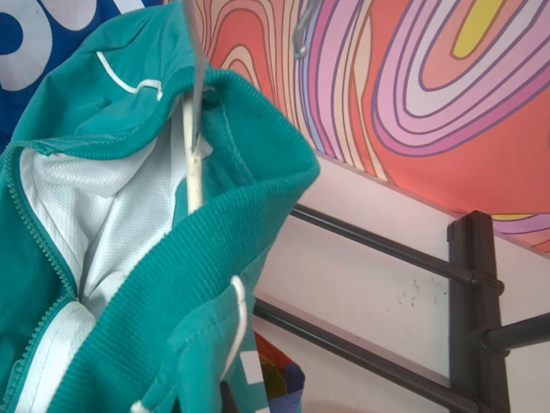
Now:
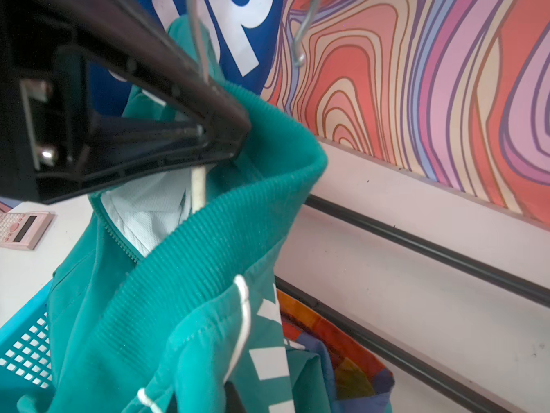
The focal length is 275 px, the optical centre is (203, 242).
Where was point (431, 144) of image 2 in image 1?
[319, 118]
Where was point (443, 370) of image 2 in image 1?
[336, 330]
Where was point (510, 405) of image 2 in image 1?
[384, 350]
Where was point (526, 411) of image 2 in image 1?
[394, 353]
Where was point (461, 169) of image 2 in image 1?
[343, 142]
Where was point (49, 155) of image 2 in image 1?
out of view
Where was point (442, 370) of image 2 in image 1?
[336, 330]
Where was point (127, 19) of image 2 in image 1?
moved
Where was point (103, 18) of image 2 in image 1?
moved
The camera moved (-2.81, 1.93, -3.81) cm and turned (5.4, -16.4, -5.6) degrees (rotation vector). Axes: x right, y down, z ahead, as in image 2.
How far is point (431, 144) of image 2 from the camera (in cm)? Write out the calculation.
In image 1: (319, 118)
Lens distortion: small, but non-square pixels can throw off triangulation
Depth ≈ 47.6 cm
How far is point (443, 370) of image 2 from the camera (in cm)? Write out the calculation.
In image 1: (336, 330)
Lens distortion: small, but non-square pixels can throw off triangulation
Depth ≈ 31.9 cm
